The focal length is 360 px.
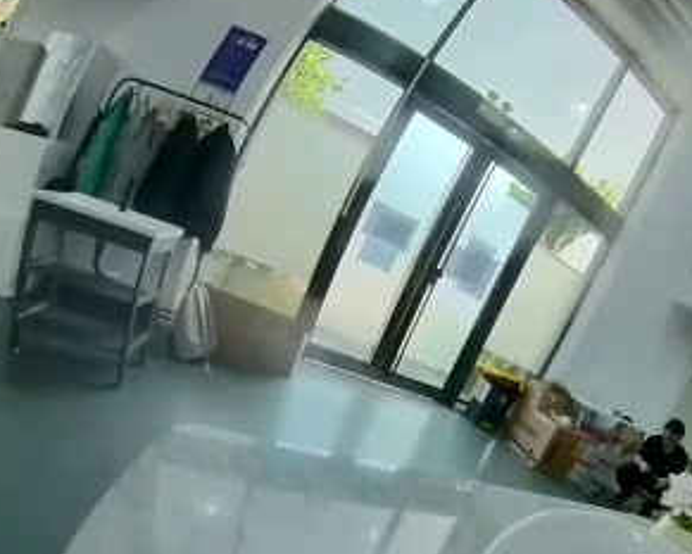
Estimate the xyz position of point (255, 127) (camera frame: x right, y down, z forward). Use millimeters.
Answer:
(-708, -1135, 2948)

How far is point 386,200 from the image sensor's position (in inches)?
123.01

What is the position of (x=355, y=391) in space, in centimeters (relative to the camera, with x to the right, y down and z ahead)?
(4.7, 89.5, 284.8)

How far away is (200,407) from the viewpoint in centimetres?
186.4

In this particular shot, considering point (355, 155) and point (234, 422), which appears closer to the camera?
point (234, 422)

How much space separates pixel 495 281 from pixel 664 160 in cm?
245.3

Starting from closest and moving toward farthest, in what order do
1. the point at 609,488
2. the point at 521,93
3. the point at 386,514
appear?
the point at 386,514 → the point at 609,488 → the point at 521,93

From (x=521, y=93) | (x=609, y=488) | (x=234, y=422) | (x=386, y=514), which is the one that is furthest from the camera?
(x=521, y=93)

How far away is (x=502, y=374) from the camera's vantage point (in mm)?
3095

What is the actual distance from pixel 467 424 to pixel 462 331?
2.907 feet

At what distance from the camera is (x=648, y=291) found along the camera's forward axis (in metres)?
3.107

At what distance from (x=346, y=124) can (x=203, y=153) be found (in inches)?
45.28

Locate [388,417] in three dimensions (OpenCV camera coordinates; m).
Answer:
(0.278, 1.019, 2.541)

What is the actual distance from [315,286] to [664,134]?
4140 millimetres

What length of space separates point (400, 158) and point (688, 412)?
516.8 centimetres

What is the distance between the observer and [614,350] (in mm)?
3128

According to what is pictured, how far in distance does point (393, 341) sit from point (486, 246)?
3.976 feet

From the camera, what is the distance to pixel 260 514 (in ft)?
1.127

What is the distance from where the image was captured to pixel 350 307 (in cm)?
316.9

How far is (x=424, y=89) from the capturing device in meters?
3.009

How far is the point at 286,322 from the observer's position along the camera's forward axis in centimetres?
264.4

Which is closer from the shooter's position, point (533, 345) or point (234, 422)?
point (234, 422)

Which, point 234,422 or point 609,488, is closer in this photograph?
point 234,422
